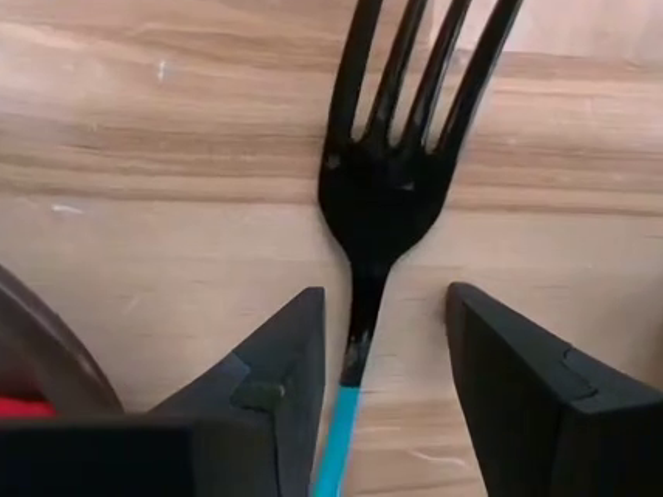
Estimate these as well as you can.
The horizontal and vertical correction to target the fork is 0 centimeters to the left and 3 centimeters up.
